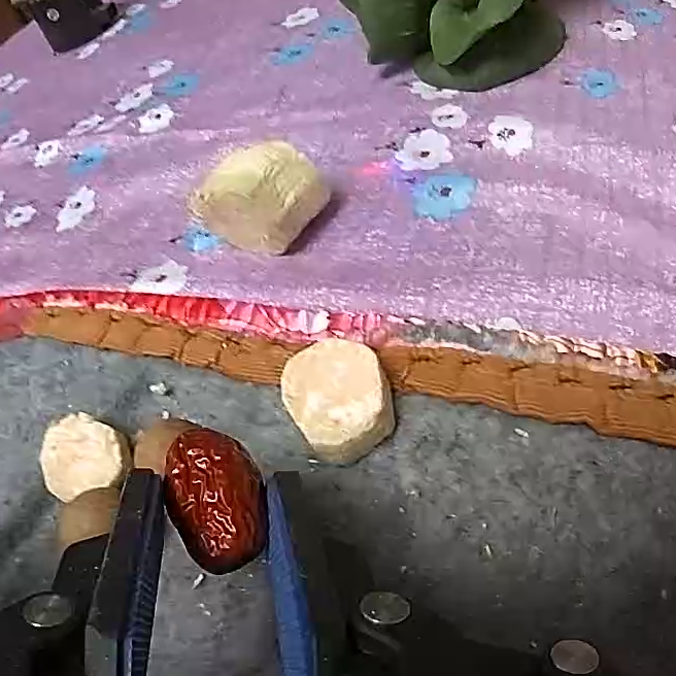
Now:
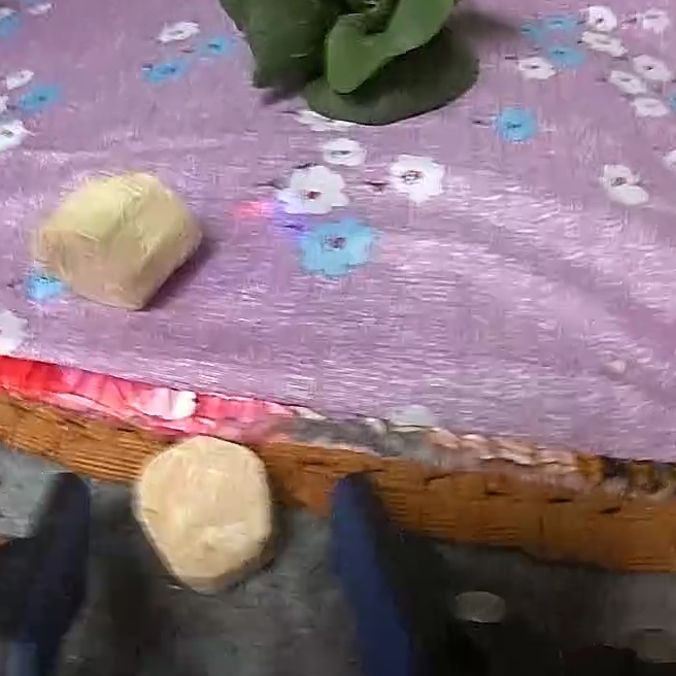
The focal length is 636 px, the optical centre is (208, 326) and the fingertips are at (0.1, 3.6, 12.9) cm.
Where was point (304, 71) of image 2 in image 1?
[413, 47]
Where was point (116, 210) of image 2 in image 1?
[259, 172]
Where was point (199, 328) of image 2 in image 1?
[332, 265]
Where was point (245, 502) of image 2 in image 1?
[365, 385]
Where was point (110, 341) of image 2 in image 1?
[259, 279]
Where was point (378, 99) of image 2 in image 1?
[478, 68]
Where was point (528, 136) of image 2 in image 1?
[609, 93]
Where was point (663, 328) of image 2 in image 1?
out of view
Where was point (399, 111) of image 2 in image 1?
[496, 77]
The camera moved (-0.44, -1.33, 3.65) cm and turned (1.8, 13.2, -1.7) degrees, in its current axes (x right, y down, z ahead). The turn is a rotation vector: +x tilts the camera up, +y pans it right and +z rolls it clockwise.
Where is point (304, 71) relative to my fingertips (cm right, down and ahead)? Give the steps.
Match in image 1: (413, 47)
Lens distortion: too large to triangulate
Estimated depth ≈ 24.2 cm
Right of the camera ≈ 3.9 cm
Down from the camera ≈ -10.4 cm
From the fingertips = (right, down, depth) − fingertips = (3.9, -10.4, 24.2) − (0.1, 3.6, 12.9) = (3.8, -14.0, 11.3) cm
Between the fingers? no
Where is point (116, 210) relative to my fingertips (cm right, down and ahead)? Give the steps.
Match in image 1: (259, 172)
Lens distortion: too large to triangulate
Estimated depth ≈ 16.7 cm
Right of the camera = (x − centre x) × depth ÷ focal length = (116 − 208) × 16.7 ÷ 636 = -2.4 cm
Down from the camera = (y − centre y) × depth ÷ focal length = (210 − 326) × 16.7 ÷ 636 = -3.0 cm
From the fingertips = (right, down, depth) − fingertips = (-2.4, -3.0, 16.7) − (0.1, 3.6, 12.9) = (-2.5, -6.6, 3.8) cm
Between the fingers? no
